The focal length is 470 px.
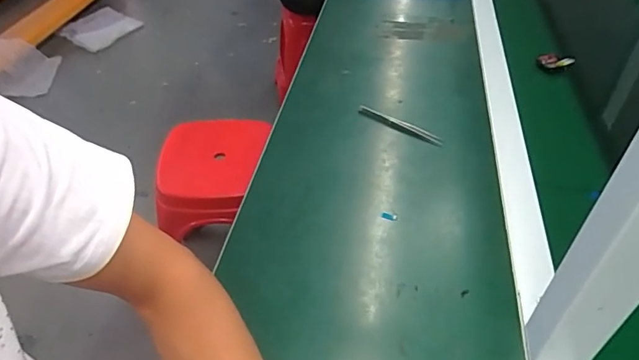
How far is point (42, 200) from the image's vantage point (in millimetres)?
281

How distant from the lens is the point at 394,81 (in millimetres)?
736

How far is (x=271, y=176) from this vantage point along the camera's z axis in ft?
1.864

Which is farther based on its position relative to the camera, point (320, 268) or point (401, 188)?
point (401, 188)

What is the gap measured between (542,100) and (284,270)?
56.1cm

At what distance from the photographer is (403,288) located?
0.462 meters

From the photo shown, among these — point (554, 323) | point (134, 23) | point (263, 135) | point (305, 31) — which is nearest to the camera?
point (554, 323)

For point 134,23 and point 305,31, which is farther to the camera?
point 134,23

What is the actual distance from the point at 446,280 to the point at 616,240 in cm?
19.0

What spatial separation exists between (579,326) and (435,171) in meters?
0.261

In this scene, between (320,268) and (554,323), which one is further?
(320,268)

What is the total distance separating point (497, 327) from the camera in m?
0.429

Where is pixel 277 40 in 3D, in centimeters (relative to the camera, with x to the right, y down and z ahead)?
(-19.2, -63.8, 215.8)

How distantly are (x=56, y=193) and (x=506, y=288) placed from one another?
39.3 cm

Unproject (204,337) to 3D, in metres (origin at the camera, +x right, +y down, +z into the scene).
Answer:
(-0.087, 0.119, 0.357)

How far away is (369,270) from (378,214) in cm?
8.0

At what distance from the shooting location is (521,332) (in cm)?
42.3

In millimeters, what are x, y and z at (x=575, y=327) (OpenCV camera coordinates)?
(192, 111, 354)

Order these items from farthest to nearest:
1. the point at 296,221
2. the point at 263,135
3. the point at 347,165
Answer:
the point at 263,135 → the point at 347,165 → the point at 296,221

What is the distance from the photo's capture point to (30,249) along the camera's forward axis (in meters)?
0.279

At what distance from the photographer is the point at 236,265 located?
0.489 metres

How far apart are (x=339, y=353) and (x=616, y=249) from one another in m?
0.236

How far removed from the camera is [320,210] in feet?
1.749
